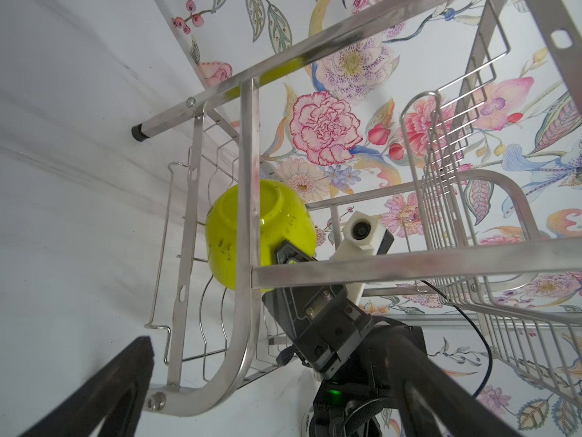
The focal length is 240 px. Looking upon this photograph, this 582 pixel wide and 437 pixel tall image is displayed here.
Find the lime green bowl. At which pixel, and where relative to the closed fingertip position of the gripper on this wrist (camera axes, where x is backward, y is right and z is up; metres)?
(284,223), offset (-0.111, 0.003, 0.045)

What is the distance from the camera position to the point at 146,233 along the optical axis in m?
0.251

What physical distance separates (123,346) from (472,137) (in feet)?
1.968

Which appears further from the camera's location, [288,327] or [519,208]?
[519,208]

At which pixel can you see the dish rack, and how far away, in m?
(250,151), 0.179 m

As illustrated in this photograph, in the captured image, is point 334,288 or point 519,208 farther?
point 519,208

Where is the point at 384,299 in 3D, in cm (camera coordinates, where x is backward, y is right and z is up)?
(-90.0, 32.4, -26.4)

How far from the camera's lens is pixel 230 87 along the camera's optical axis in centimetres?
21.0

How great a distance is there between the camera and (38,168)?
0.565 feet

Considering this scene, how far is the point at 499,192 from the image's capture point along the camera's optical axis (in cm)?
55.0

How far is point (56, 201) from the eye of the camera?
0.592 ft

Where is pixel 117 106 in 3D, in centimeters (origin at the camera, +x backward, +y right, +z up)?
(-24.1, -18.3, 11.0)

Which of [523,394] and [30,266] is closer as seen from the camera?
[30,266]

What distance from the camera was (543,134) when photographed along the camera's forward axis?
456 millimetres

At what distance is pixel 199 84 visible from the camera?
37.9cm

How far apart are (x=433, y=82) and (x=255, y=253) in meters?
0.426

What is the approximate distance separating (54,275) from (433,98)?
1.783ft

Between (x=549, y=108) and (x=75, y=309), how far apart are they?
67.5cm

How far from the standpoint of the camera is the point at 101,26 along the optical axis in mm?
237
